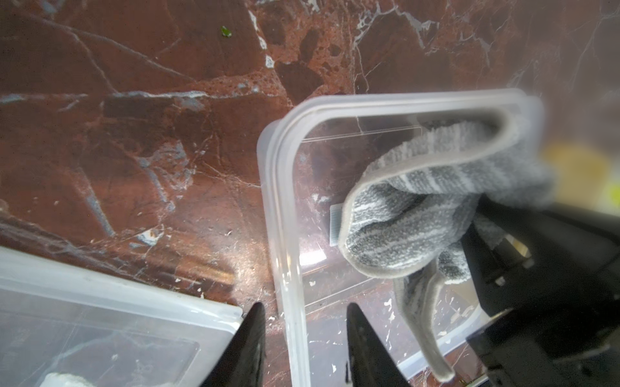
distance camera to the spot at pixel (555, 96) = 27 cm.
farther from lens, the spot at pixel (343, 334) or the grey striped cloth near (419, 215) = The spot at pixel (343, 334).
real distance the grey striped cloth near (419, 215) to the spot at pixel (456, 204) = 2 cm.
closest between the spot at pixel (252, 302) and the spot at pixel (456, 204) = The spot at pixel (456, 204).
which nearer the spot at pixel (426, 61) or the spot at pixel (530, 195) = The spot at pixel (530, 195).
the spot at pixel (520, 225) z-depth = 11 cm.
